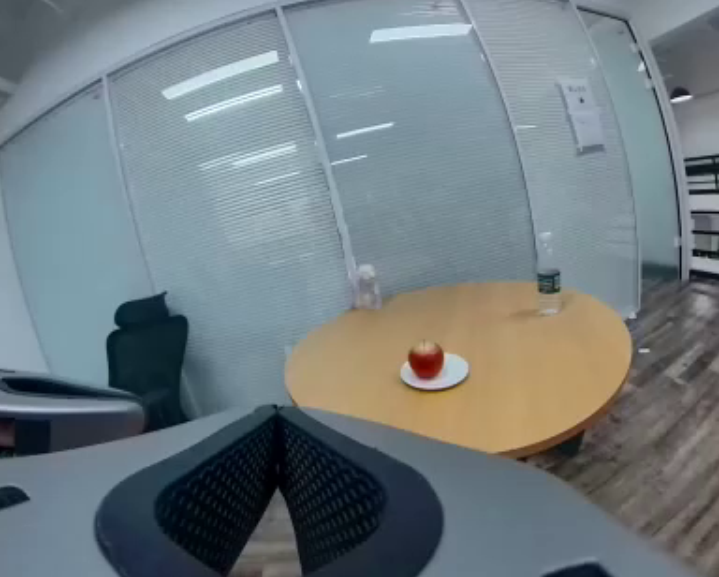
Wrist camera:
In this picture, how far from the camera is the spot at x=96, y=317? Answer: 115.7 cm or so.
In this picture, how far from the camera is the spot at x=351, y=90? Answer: 123.4 cm or so.
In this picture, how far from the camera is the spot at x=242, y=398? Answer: 141.7 cm or so.
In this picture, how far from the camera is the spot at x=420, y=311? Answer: 106.5 cm or so.
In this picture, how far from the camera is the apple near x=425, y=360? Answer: 61.5 cm or so.
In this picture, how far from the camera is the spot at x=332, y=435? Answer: 9.1 cm or so.
